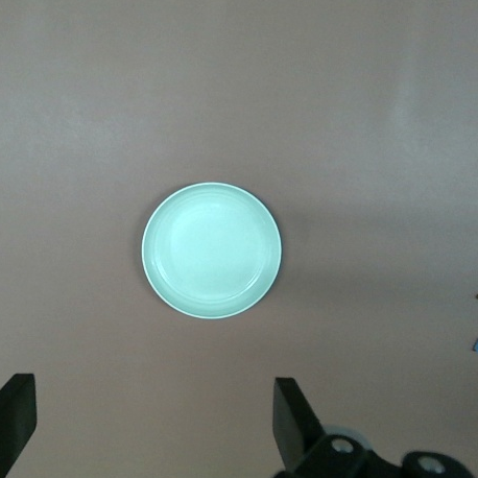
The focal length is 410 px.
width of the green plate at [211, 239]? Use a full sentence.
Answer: The width of the green plate at [211, 239] is 20 centimetres.
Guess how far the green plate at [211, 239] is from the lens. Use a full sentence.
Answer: The range from the camera to the green plate at [211, 239] is 60 centimetres.
